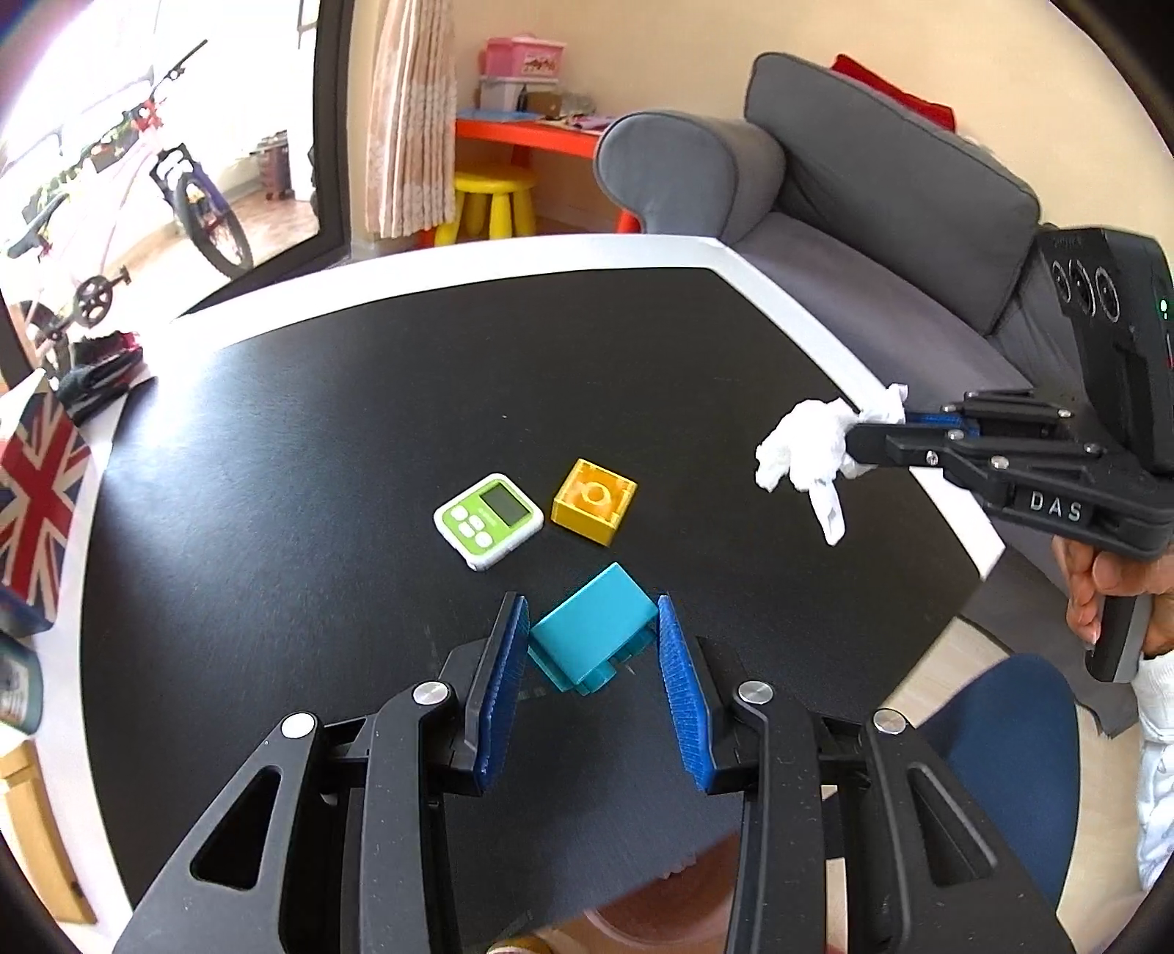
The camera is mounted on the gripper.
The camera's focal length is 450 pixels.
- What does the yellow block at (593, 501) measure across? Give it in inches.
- 1.4 inches
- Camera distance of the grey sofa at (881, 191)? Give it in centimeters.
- 68.1 centimeters
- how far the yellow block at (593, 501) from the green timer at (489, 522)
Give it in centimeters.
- 5.4 centimeters
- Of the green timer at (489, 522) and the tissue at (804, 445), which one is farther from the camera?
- the green timer
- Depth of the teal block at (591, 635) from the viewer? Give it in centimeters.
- 11.2 centimeters
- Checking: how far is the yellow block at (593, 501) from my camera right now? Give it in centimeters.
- 22.5 centimeters
